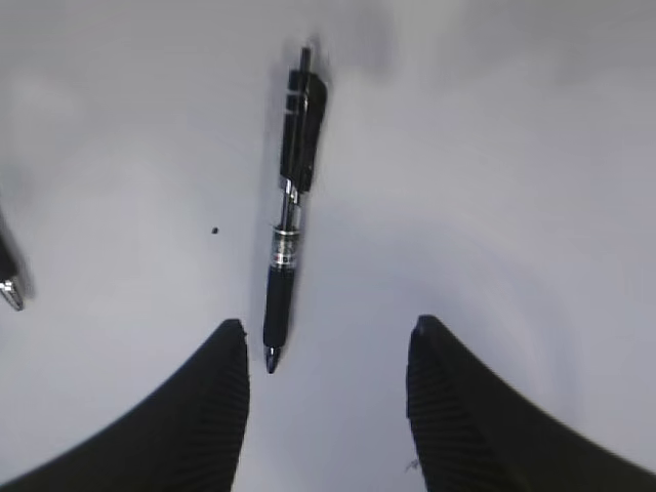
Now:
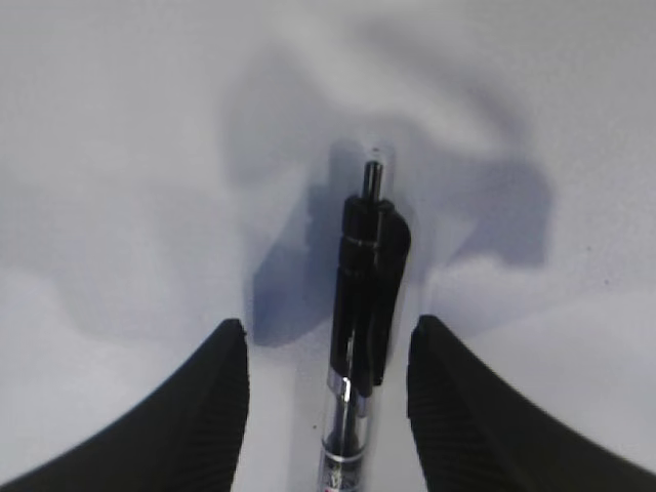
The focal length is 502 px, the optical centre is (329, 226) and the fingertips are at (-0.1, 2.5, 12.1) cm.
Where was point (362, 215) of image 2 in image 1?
[299, 77]
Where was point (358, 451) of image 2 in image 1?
[295, 230]
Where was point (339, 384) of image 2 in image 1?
[284, 183]
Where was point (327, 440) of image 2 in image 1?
[276, 223]
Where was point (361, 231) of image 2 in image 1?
[298, 85]
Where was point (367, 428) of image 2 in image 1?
[301, 218]
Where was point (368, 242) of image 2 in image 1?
[302, 93]
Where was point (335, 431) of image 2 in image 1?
[281, 219]
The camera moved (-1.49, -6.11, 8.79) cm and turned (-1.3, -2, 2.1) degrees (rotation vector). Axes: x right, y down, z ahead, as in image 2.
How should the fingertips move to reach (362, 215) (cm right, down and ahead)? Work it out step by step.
Match in image 1: (299, 77)
Lens distortion: small
Corrected for the turn = (299, 77) rotated by (1.3, 2, -2.1) degrees = (311, 66)
Shift in y = 66 - 215 = -149 px
Pixels from centre = 66 - 226 = -160 px
Depth = (focal length × move down - pixels from centre × move ahead) / shift = (502 × (-6.11) - (-160) × 8.79) / (-149) = (-3067.22 - (-1406.4)) / (-149) = -1660.82 / (-149) = 11.1 cm
Right of the camera = (x - centre x) × depth / focal length = (362 - 329) × 11.1 / 502 = 0.7 cm
Down from the camera = (y - centre y) × depth / focal length = (215 - 226) × 11.1 / 502 = -0.2 cm
Offset = (right, down, depth) - fingertips = (0.7, -0.2, 11.1) - (-0.1, 2.5, 12.1) = (0.8, -2.7, -1.0) cm
Is that point where the fingertips would close? no
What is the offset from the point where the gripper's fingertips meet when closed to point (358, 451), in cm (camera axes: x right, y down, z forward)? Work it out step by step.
Match in image 1: (295, 230)
Lens distortion: small
Corrected for the turn = (295, 230) rotated by (1.3, 2, -2.1) degrees = (313, 220)
Shift in y = 220 - 451 = -231 px
Pixels from centre = 220 - 226 = -6 px
Depth = (focal length × move down - pixels from centre × move ahead) / shift = (502 × (-6.11) - (-6) × 8.79) / (-231) = (-3067.22 - (-52.74)) / (-231) = -3014.48 / (-231) = 13.0 cm
Right of the camera = (x - centre x) × depth / focal length = (358 - 329) × 13.0 / 502 = 0.8 cm
Down from the camera = (y - centre y) × depth / focal length = (451 - 226) × 13.0 / 502 = 5.8 cm
Offset = (right, down, depth) - fingertips = (0.8, 5.8, 13.0) - (-0.1, 2.5, 12.1) = (0.9, 3.3, 0.9) cm
Is that point where the fingertips would close? no
